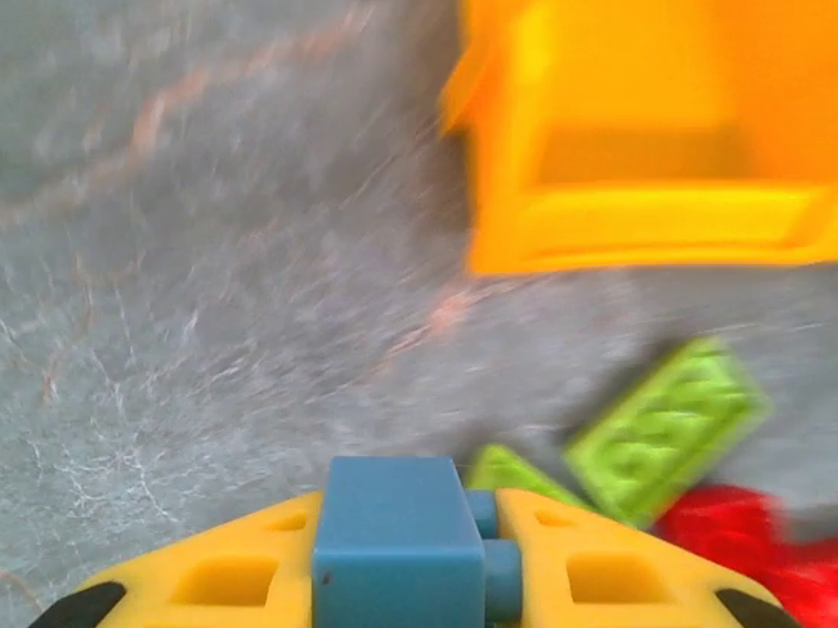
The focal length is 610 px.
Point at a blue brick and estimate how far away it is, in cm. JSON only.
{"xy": [396, 565], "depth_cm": 5.8}
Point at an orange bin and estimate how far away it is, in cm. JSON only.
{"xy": [669, 95], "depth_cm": 22.0}
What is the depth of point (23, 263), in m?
0.182
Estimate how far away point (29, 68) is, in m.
0.187
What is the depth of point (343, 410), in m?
0.194
